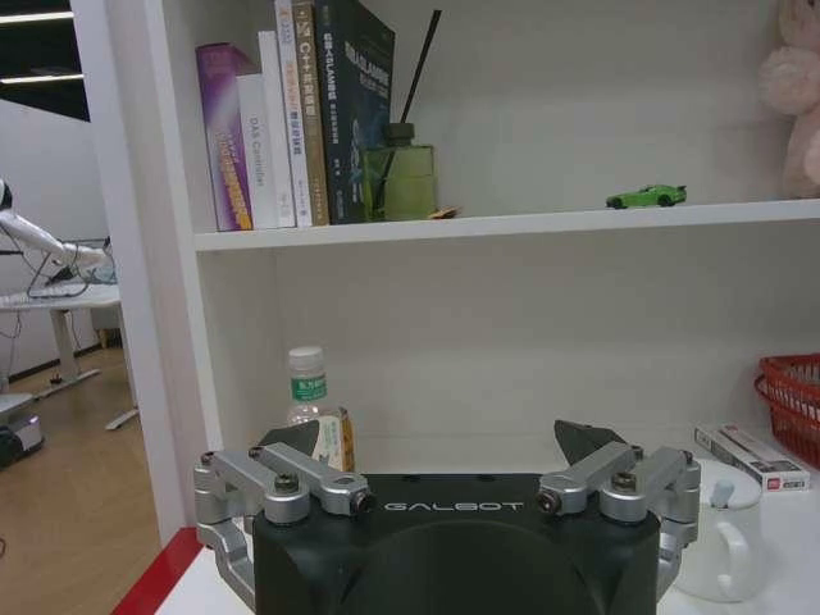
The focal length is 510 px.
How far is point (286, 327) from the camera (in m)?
0.798
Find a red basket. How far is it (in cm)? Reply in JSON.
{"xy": [787, 385], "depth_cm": 66.2}
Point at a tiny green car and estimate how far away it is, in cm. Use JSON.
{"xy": [654, 195], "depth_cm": 54.3}
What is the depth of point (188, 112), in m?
0.535
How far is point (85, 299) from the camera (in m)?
3.003
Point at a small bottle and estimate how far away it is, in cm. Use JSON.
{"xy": [400, 169], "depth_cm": 62.0}
